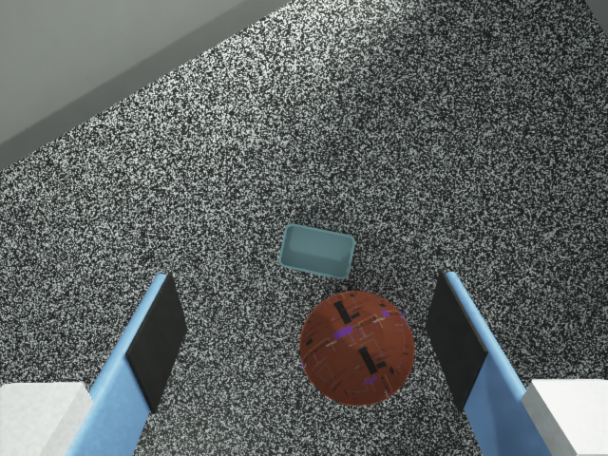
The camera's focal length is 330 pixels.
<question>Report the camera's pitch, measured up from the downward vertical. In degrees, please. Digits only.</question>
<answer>4</answer>
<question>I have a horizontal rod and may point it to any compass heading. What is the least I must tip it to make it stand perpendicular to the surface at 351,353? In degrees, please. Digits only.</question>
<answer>90</answer>
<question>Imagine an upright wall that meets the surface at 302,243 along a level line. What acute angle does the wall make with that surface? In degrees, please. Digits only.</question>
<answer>90</answer>
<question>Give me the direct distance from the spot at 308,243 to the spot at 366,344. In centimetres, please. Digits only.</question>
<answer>15.0</answer>
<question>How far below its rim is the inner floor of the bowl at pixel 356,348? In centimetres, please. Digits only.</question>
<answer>4.0</answer>
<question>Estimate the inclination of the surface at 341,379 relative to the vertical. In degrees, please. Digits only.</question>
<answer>49</answer>
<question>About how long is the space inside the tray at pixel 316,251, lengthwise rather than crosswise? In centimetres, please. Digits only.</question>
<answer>8.6</answer>
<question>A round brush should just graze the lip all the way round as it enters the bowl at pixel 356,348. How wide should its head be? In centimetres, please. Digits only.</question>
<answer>13.2</answer>
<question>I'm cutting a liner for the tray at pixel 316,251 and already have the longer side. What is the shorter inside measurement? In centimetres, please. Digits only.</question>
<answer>5.2</answer>
